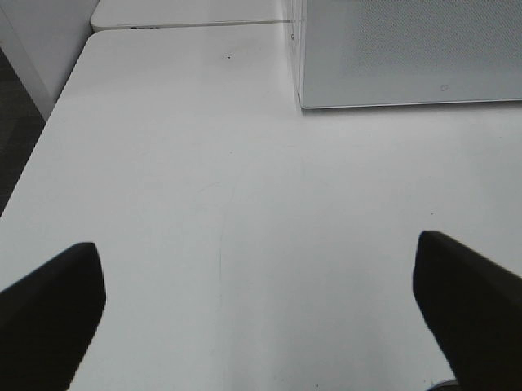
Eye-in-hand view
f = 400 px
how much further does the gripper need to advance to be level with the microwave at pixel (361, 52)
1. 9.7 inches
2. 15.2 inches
2. 15.2 inches
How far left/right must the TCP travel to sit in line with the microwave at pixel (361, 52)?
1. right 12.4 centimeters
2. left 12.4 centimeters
1. right 12.4 centimeters
